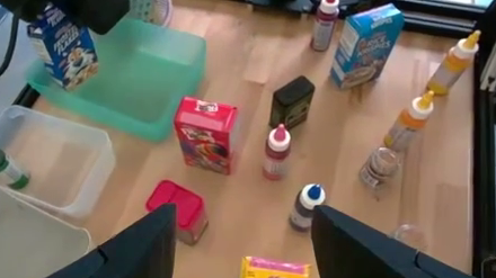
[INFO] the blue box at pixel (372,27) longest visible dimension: 13.4 cm.
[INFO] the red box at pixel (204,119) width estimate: 7.8 cm.
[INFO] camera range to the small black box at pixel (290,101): 51.1 cm.
